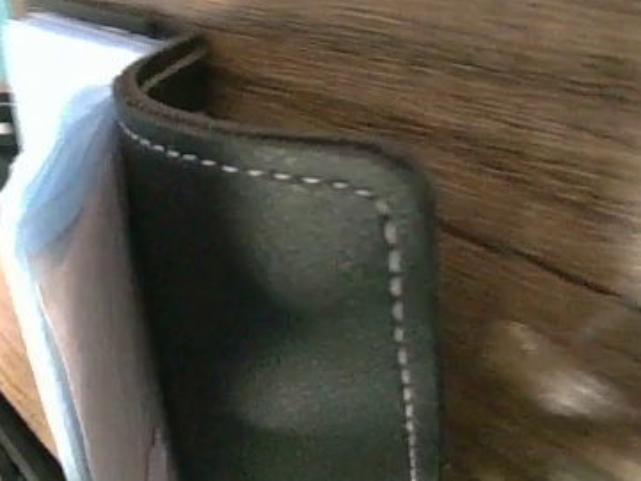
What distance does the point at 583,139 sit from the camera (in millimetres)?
80

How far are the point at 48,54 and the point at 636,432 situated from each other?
0.132 metres

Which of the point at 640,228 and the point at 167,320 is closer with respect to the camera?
the point at 640,228

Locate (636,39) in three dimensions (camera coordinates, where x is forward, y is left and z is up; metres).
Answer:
(0.073, -0.031, 0.020)

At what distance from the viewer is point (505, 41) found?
0.272ft

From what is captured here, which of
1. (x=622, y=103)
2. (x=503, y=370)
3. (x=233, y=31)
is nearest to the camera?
(x=622, y=103)

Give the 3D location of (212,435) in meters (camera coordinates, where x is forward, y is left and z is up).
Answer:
(0.104, 0.017, -0.030)

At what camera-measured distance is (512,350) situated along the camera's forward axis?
0.095 meters

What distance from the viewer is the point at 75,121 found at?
0.088m

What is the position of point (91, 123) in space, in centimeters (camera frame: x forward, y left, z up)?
(8.7, 2.9, 1.5)

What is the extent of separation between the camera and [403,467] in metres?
0.092

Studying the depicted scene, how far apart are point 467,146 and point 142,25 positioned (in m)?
0.077

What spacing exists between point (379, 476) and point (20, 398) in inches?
10.33

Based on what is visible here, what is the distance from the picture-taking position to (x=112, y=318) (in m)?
0.086

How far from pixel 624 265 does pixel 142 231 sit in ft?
0.195

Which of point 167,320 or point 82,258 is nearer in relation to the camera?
point 82,258

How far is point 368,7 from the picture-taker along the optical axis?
3.76 inches

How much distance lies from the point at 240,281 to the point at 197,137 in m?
0.019

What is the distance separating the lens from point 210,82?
0.126 meters

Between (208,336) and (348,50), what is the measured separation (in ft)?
0.147

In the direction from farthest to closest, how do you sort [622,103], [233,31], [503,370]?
1. [233,31]
2. [503,370]
3. [622,103]

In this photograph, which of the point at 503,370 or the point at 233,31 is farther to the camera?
the point at 233,31

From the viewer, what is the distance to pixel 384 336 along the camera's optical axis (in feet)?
0.278
